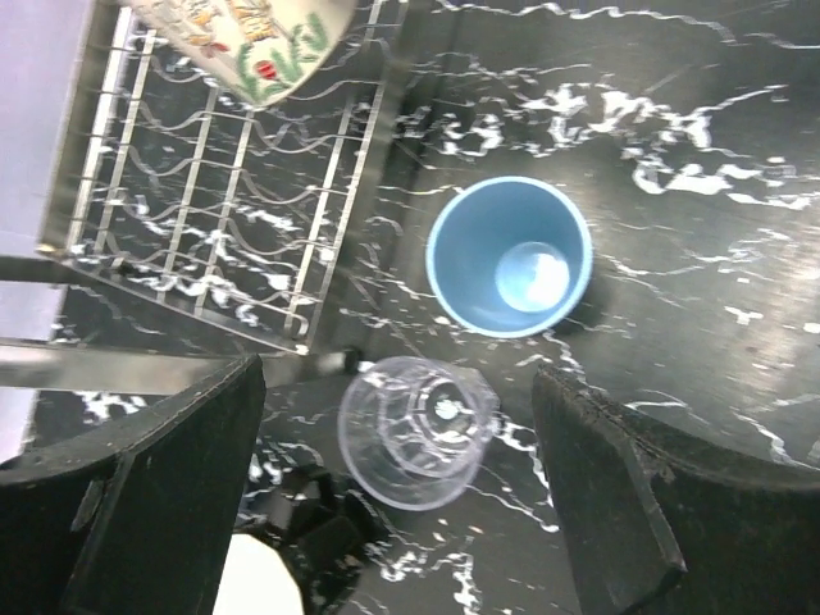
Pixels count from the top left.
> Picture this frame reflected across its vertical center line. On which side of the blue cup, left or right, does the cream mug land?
right
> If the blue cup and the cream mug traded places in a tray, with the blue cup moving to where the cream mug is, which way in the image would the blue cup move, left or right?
left
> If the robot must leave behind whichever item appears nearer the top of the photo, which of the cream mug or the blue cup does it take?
the blue cup
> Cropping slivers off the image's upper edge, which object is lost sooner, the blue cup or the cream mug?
the cream mug
